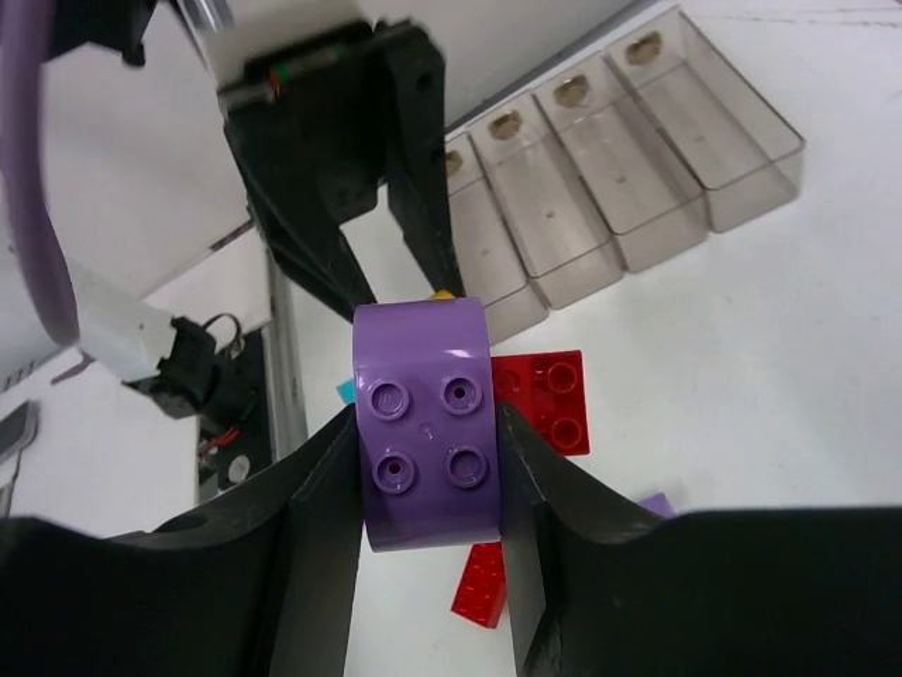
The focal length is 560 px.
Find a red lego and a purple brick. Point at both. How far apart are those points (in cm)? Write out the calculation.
Red lego: pixel (481, 598), depth ≈ 40.0 cm
Purple brick: pixel (420, 353), depth ≈ 12.9 cm
Offset across the image ≈ 18.4 cm
Depth offset = 40.0 - 12.9 = 27.1 cm
Distance = sqrt(offset across the image^2 + depth offset^2) = sqrt(18.4^2 + 27.1^2) = 32.8 cm
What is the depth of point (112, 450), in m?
0.75
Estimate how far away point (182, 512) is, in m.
0.63
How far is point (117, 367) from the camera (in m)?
0.52
